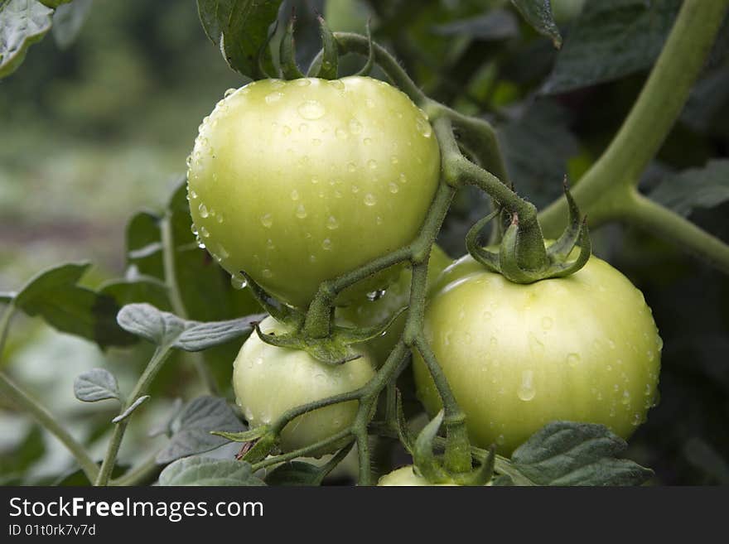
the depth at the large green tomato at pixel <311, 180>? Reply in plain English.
Approximately 0.365 m.

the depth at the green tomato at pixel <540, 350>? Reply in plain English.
Approximately 0.373 m.

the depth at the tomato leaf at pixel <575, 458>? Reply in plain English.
Approximately 0.361 m.

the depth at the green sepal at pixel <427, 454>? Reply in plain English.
Approximately 0.346 m.

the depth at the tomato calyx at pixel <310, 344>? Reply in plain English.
Approximately 0.374 m.

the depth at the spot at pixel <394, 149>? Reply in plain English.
Approximately 0.371 m.

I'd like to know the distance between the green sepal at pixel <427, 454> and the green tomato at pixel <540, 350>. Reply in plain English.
About 0.049 m.

